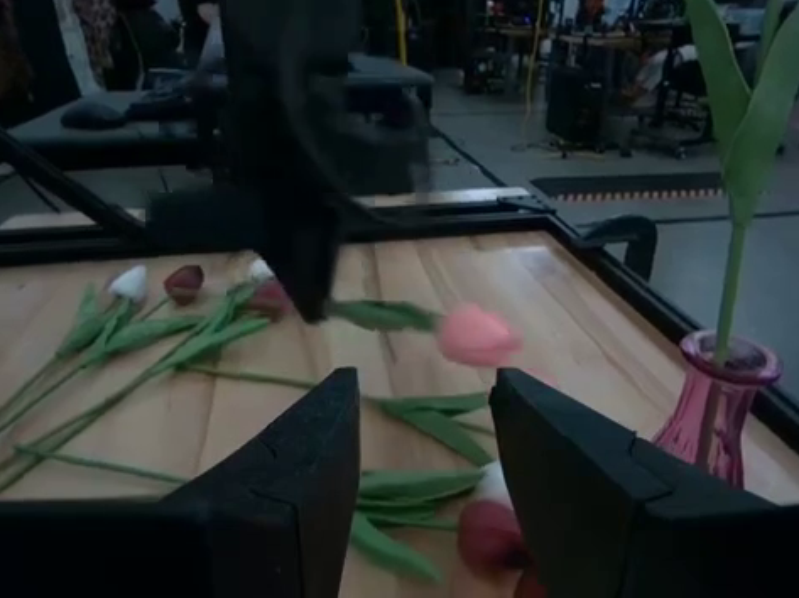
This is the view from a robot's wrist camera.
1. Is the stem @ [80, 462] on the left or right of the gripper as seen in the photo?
left
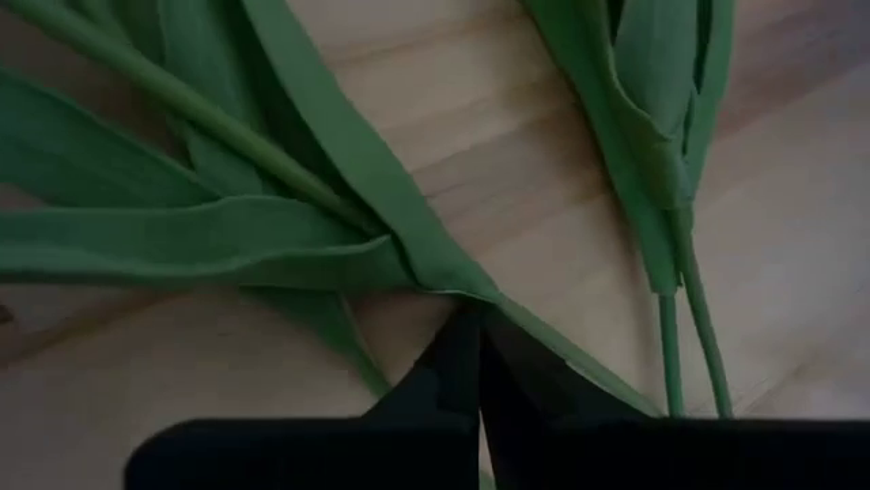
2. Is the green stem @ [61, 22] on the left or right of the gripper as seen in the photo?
left
